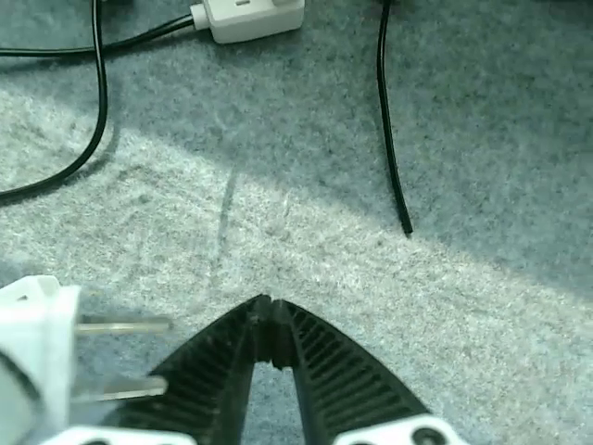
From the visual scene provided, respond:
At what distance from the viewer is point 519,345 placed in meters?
0.218

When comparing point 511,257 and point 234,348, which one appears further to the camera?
point 511,257

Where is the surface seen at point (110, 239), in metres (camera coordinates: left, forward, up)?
(0.094, 0.199, -0.008)

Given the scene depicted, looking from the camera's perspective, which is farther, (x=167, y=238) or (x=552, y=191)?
(x=552, y=191)

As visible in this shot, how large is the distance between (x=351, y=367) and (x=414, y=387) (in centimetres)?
13.2

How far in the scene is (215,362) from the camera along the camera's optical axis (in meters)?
0.094

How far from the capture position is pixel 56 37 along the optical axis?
0.210 metres

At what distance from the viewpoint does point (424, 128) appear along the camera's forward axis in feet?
0.756

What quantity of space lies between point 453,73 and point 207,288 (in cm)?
17.9

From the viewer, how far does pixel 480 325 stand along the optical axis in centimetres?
21.7

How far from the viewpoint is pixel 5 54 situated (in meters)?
0.200

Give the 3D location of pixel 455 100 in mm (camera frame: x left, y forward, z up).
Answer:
(-83, 236, 69)

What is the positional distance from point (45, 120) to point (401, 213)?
0.597ft

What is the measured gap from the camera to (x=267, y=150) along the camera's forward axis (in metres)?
0.216

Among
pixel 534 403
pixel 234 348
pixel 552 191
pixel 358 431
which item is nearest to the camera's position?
pixel 358 431

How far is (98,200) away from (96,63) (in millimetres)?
67

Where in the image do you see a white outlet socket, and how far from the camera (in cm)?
(246, 16), 20.6 cm

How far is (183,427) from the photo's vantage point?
0.076 meters
